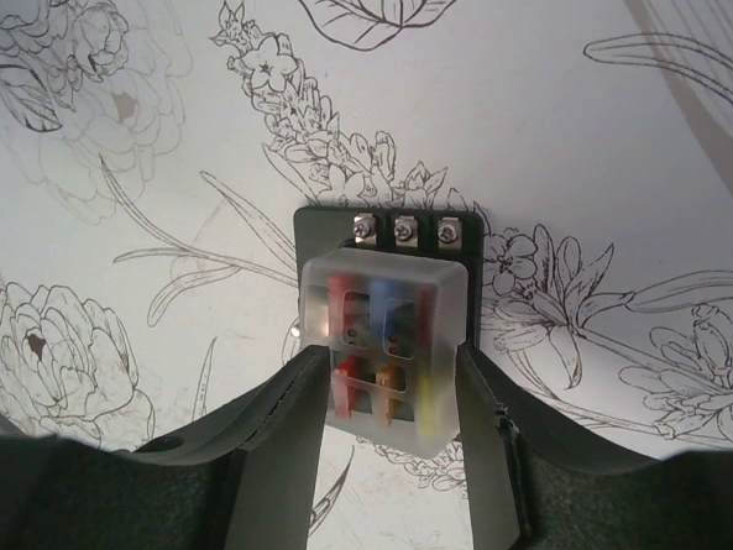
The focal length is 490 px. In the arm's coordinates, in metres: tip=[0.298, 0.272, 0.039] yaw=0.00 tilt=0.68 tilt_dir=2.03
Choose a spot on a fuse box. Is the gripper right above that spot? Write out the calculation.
Fuse box: at (387, 312)
Going straight down, the gripper lands at: (382, 355)
Gap right in the image ≈ 0.002 m
Gap up in the image ≈ 0.014 m
Image right, in the arm's axes = (cos(yaw), sin(yaw)) = (cos(0.00), sin(0.00)) = (1.000, 0.000)
Image up, in the arm's axes = (-sin(yaw), cos(yaw)) = (0.000, 1.000)
Move = gap right × image right + gap up × image up = 0.002 × (1.000, 0.000) + 0.014 × (0.000, 1.000) = (0.002, 0.014) m
Goal = tip + move = (0.298, 0.272) + (0.002, 0.014) = (0.300, 0.286) m
Distance to move = √(0.002² + 0.014²) = 0.014 m
Lined up (within 0.02 m)? 0.014 < 0.02, so yes
